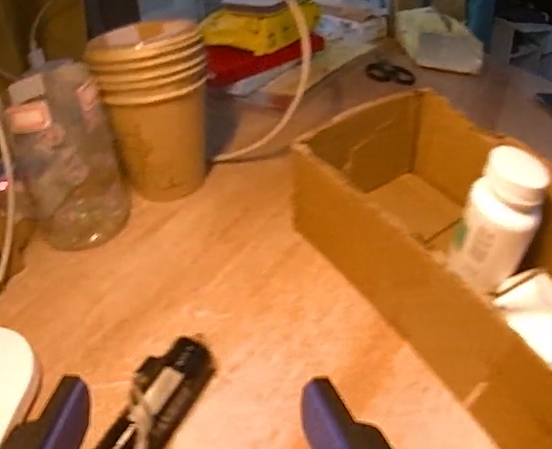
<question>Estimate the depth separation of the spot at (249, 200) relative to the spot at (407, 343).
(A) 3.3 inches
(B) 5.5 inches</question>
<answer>(A) 3.3 inches</answer>
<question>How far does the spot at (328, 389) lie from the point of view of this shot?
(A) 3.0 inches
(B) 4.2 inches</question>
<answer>(B) 4.2 inches</answer>
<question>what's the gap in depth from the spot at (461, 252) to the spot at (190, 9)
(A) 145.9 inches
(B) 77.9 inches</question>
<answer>(B) 77.9 inches</answer>
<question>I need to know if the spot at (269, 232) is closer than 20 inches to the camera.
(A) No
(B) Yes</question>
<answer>(B) Yes</answer>
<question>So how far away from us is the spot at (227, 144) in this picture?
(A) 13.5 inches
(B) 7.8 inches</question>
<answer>(A) 13.5 inches</answer>
